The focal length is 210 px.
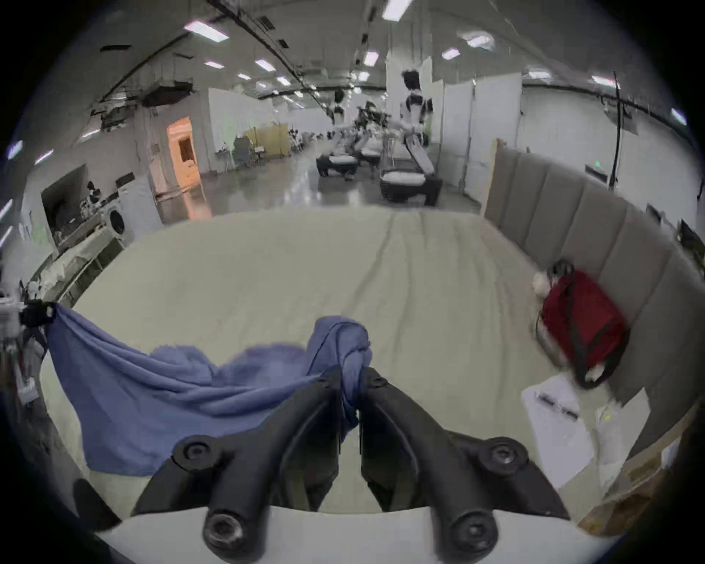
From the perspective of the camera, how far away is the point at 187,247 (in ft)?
2.120

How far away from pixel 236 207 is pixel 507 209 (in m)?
3.051

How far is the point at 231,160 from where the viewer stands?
16.941ft

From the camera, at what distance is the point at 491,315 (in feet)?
1.277

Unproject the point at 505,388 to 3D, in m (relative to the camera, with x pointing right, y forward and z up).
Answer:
(0.262, 0.265, -0.182)

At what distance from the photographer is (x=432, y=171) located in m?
2.041

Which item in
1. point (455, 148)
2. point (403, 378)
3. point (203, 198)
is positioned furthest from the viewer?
point (203, 198)

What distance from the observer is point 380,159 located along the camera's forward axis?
4012 millimetres

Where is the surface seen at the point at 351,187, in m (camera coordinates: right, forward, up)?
(-0.020, 2.842, 1.380)

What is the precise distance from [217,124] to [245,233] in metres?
7.038

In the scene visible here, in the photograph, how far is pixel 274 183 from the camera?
3.399 m

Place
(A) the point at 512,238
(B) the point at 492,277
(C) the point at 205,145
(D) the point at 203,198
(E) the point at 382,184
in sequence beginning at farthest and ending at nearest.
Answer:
(C) the point at 205,145
(D) the point at 203,198
(E) the point at 382,184
(A) the point at 512,238
(B) the point at 492,277

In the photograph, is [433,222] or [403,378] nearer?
[403,378]

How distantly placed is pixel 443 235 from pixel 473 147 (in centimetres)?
264.4

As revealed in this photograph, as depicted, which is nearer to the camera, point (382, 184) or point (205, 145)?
point (382, 184)

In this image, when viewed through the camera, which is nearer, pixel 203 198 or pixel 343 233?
pixel 343 233

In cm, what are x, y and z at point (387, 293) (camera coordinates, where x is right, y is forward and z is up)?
(7.7, 45.0, -2.4)

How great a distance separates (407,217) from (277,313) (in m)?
0.625

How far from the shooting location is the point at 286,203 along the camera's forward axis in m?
2.447

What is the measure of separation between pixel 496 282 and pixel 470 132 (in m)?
2.992

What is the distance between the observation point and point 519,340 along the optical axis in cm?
33.4

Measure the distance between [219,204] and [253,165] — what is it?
145.47 inches

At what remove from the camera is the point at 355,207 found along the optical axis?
0.868 meters
